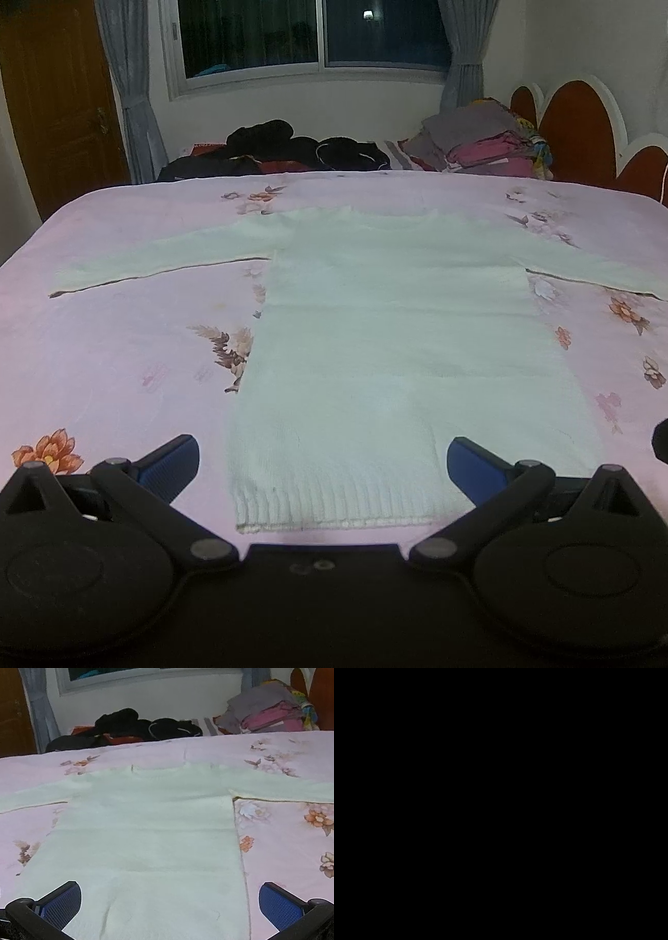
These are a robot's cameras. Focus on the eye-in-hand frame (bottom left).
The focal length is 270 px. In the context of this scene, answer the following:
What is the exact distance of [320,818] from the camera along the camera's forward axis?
18.78 inches

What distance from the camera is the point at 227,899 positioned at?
0.345 m

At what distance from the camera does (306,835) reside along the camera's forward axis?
439 mm

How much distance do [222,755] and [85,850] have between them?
499mm

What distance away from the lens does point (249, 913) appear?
32.2 centimetres

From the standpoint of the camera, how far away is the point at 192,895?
1.177ft

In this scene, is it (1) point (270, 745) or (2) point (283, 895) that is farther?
(1) point (270, 745)

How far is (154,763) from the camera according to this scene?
2.521 ft

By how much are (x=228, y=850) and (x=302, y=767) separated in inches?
16.10

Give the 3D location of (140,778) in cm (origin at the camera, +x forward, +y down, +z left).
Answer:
(69.7, -6.5, 7.0)

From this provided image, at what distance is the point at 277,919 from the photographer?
0.104 meters

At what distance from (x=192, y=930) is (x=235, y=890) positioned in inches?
3.49

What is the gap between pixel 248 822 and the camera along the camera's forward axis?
497 mm

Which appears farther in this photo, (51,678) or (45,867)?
(51,678)

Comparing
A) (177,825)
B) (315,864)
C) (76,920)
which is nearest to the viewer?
(76,920)

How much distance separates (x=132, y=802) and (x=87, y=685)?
1.996 metres

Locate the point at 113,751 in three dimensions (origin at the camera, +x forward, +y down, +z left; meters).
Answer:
(0.898, -0.179, 0.182)

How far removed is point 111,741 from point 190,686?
97.7 cm

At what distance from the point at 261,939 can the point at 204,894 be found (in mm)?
104

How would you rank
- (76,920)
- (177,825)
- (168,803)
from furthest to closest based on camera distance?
(168,803)
(177,825)
(76,920)

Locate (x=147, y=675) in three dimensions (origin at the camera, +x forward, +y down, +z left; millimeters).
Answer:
(2143, -1101, 169)

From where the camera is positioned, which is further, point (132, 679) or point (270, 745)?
point (132, 679)

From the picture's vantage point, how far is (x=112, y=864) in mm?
428
